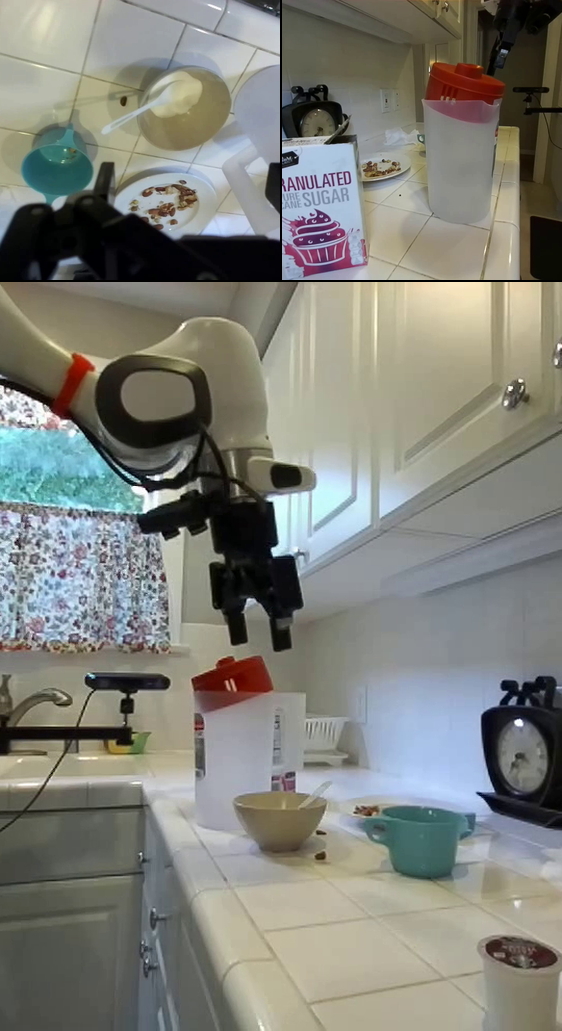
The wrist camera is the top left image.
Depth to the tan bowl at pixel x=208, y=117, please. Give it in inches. 16 inches.
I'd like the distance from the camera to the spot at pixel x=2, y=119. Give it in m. 0.40 meters.
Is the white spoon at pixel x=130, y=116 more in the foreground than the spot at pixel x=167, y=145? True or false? True.
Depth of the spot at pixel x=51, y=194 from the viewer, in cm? 40 centimeters.
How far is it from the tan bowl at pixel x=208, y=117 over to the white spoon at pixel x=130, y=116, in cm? 13 centimeters.
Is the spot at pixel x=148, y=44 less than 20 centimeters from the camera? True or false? False.
